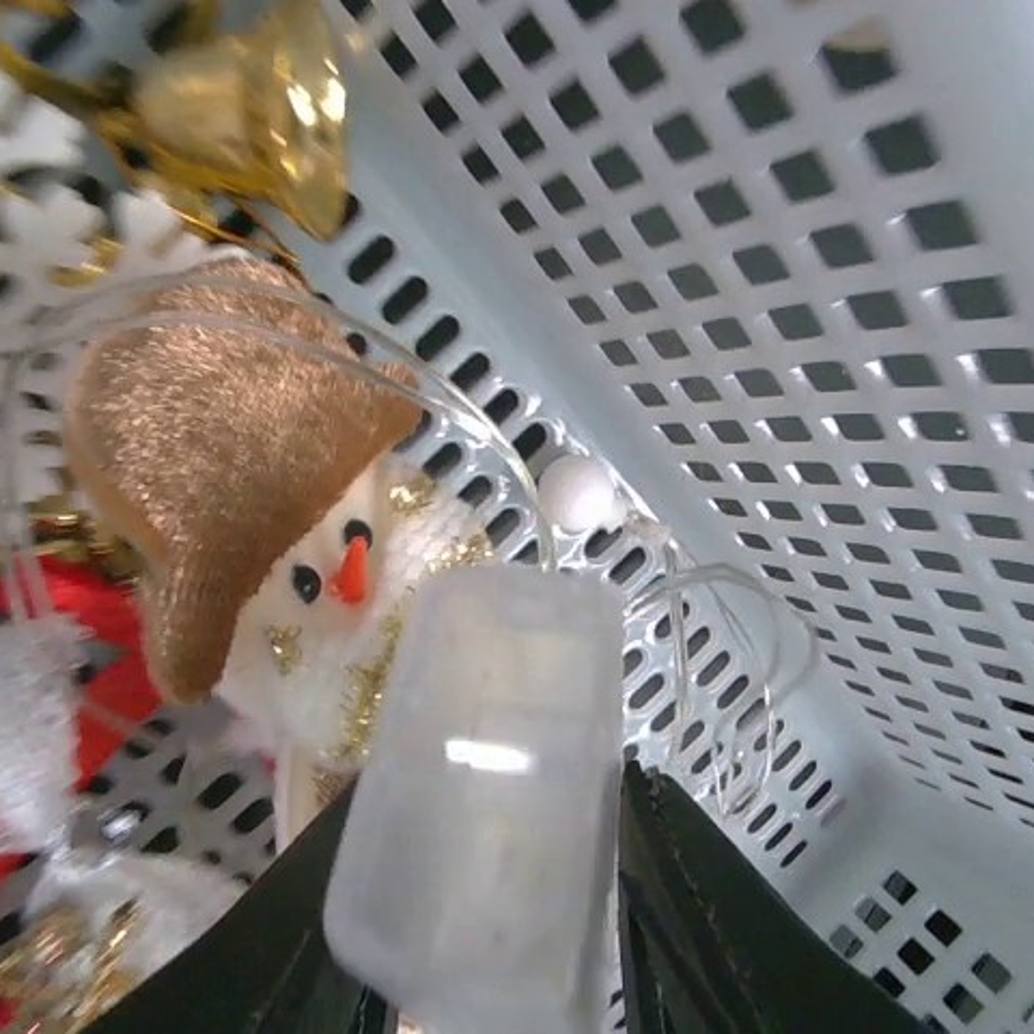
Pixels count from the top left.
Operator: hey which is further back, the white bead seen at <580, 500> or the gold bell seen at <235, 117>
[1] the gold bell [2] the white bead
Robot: 2
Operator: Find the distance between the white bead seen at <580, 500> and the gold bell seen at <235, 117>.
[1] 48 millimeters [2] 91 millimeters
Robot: 2
